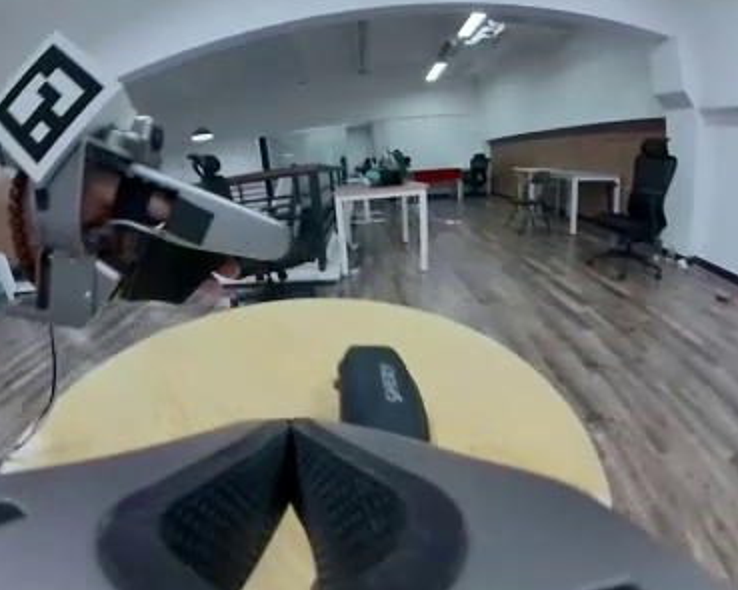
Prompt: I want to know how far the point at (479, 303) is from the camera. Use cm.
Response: It's roughly 217.8 cm from the lens.

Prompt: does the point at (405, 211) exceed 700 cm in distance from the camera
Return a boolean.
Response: false

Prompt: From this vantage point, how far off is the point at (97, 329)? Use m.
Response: Close to 1.834 m.

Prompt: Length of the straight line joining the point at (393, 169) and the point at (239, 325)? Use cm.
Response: They're about 247.9 cm apart.

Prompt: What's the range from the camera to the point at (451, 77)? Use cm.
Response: Somewhere near 517.9 cm.

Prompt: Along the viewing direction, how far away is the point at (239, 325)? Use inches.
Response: The depth is 18.1 in.

